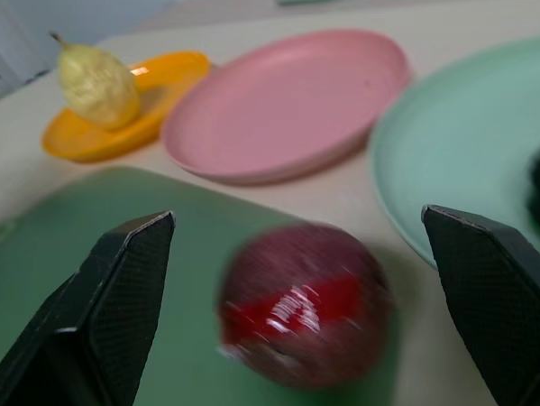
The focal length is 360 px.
Q: How far would I have to move to get from point (401, 142) to point (135, 144) in a straight line (centimeters)? Roughly is fine.
A: approximately 24cm
Q: How far would I have to move to get from point (230, 278) to point (283, 373) in a straight line (centimeters)? Roughly is fine.
A: approximately 3cm
Q: How far would I have to move to get from point (406, 353) to point (259, 293) in a straight line (centimeters)? Roughly is fine.
A: approximately 6cm
Q: Depth estimate for point (401, 142), please. Give it in centimeters. Roughly is fine.
A: approximately 20cm
Q: am i right that point (135, 144) is further from camera than point (283, 373)
A: yes
Q: Could you estimate how far point (230, 278) is from the camera (centimeters)? Roughly is fine.
A: approximately 12cm
Q: Estimate depth: point (259, 293). Give it in centimeters. Roughly is fine.
A: approximately 11cm
Q: Distance from camera to point (240, 161): does it exceed 11cm?
A: yes
